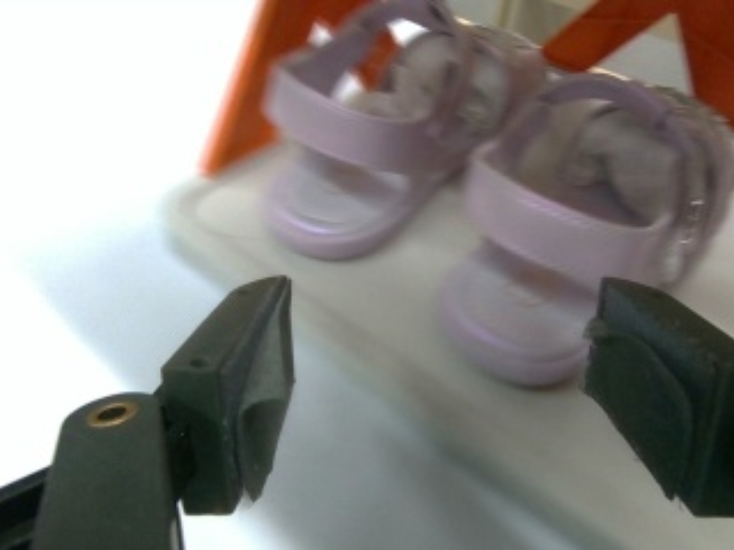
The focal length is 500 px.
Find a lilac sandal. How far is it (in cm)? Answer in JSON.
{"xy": [388, 143], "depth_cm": 16.1}
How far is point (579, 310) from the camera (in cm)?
16.4
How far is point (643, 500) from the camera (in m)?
0.137
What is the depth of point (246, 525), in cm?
13.3
